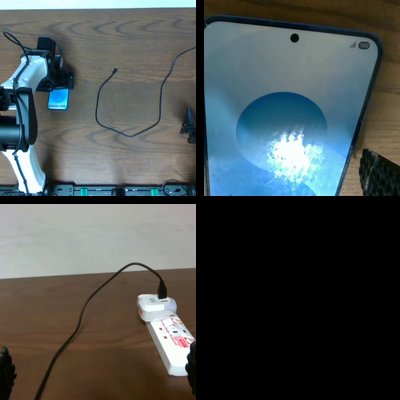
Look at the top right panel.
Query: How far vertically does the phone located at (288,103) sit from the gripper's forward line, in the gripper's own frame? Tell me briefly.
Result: That's 0.033 metres up, gripper frame.
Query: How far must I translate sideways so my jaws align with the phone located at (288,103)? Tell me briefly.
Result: Around 0.006 metres right.
